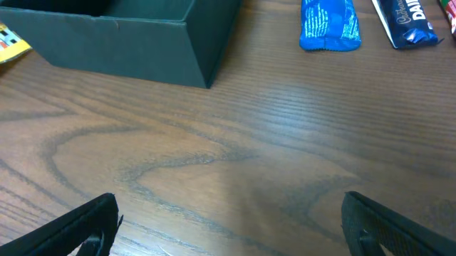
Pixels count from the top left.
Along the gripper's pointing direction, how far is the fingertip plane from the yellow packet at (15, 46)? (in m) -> 0.238 m
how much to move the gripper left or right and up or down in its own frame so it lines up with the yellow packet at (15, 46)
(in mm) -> 273 mm left; 43 mm up
